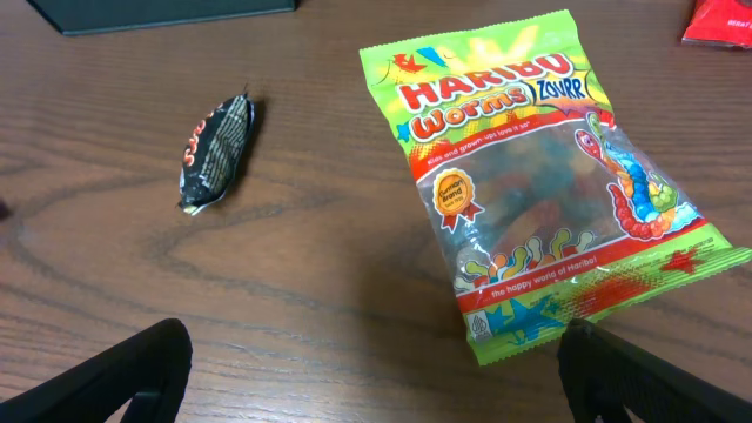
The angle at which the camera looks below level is 68 deg.
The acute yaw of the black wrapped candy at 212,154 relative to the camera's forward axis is 17 deg.
